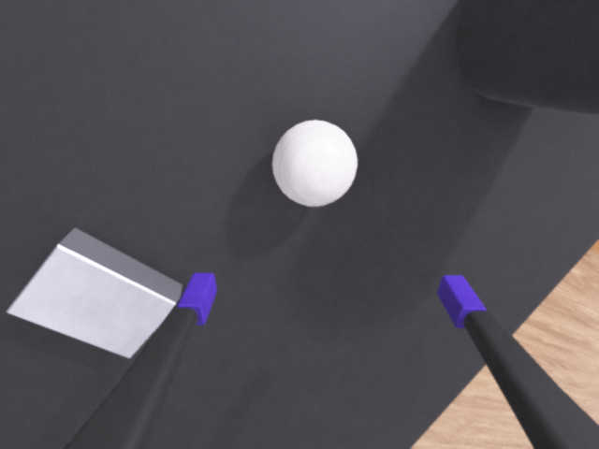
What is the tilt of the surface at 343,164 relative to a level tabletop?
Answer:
26 deg
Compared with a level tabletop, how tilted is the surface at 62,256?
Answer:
0 deg
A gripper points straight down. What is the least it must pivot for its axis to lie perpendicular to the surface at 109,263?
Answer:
90 deg
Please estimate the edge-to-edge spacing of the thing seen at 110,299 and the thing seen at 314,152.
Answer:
8.9 centimeters
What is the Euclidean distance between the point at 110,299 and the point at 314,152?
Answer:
13.2 centimeters
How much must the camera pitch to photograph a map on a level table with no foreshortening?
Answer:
29 deg
